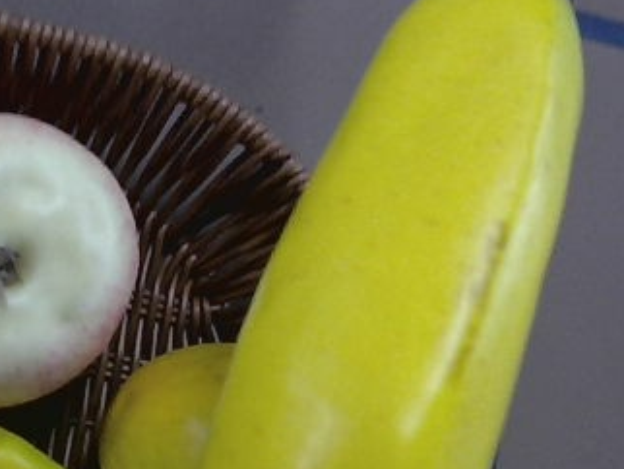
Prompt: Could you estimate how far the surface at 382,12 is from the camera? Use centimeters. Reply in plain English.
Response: The range from the camera to the surface at 382,12 is 33.5cm.

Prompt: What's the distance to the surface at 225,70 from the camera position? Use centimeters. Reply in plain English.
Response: The surface at 225,70 is at a depth of 31.4cm.

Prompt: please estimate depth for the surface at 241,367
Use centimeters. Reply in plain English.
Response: In camera coordinates, the surface at 241,367 has a depth of 14.3cm.

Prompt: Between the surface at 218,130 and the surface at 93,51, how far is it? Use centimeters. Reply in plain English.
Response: Measured point to point, the surface at 93,51 and the surface at 218,130 are 4.4cm apart.

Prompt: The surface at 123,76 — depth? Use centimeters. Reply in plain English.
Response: The scene depth at the surface at 123,76 is 26.0cm.

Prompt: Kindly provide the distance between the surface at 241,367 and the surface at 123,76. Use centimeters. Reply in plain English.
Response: A string stretched from the surface at 241,367 to the surface at 123,76 would measure 14.3cm.

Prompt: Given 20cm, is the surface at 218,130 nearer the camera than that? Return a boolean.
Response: False

